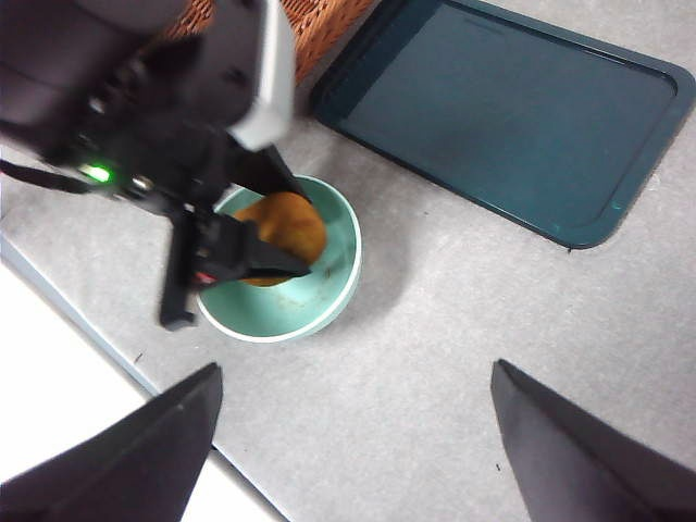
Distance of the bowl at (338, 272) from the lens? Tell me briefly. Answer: The bowl at (338, 272) is at a depth of 35.9 centimeters.
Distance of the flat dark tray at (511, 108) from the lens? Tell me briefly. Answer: The flat dark tray at (511, 108) is at a depth of 38.5 centimeters.
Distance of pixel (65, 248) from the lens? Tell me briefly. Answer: Pixel (65, 248) is at a depth of 43.7 centimeters.
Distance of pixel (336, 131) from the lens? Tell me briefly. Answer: Pixel (336, 131) is at a depth of 41.7 centimeters.
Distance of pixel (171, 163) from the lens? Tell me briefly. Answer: Pixel (171, 163) is at a depth of 21.5 centimeters.
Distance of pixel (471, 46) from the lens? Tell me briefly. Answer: Pixel (471, 46) is at a depth of 41.5 centimeters.
